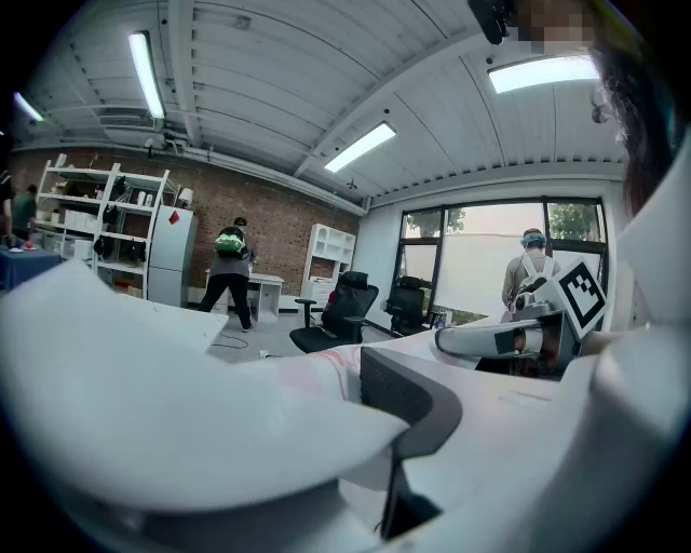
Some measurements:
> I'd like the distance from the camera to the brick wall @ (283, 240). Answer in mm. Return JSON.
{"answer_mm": 2976}
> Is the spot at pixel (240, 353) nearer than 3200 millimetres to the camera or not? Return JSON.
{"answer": true}
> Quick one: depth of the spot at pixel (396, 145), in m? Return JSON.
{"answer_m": 1.798}
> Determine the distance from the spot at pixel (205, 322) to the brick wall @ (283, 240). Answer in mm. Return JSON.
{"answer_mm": 2626}
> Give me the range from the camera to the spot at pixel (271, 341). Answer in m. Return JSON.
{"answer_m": 1.879}
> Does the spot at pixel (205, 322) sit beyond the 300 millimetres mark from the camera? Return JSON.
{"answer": true}
